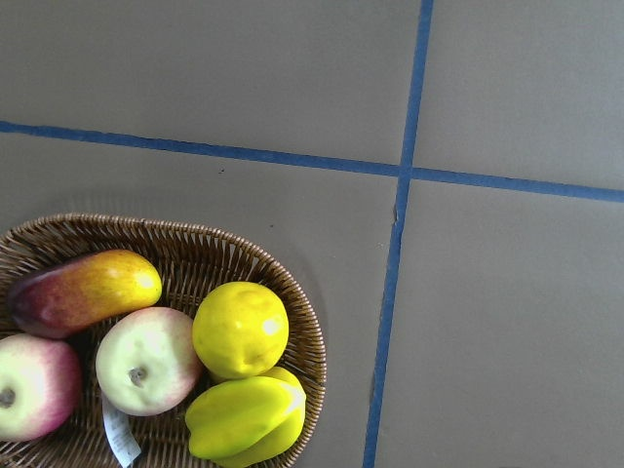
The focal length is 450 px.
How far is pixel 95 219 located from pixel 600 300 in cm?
42.6

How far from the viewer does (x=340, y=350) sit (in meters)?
0.398

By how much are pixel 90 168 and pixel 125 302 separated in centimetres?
13.4

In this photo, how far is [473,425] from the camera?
0.396 metres

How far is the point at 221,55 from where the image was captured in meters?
0.392

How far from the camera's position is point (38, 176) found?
40.2 centimetres

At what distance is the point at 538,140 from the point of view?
38.5cm

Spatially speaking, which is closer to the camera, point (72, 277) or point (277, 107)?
point (72, 277)

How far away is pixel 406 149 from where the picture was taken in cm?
38.9

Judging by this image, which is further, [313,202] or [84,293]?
[313,202]

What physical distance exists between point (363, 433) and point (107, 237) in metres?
0.277

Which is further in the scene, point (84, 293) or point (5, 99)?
point (5, 99)

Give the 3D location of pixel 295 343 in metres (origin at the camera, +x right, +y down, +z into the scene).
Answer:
(-0.014, 0.093, 0.377)

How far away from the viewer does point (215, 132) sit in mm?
395

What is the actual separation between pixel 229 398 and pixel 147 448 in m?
0.120

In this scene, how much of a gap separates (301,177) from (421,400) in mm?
222

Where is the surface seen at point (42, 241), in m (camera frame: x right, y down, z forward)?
(-0.222, 0.007, 0.369)

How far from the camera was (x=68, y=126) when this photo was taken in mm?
400

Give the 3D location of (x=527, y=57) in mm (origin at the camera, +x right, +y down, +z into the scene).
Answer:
(182, -149, 382)

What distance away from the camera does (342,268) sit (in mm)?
395

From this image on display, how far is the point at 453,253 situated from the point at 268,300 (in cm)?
16.7
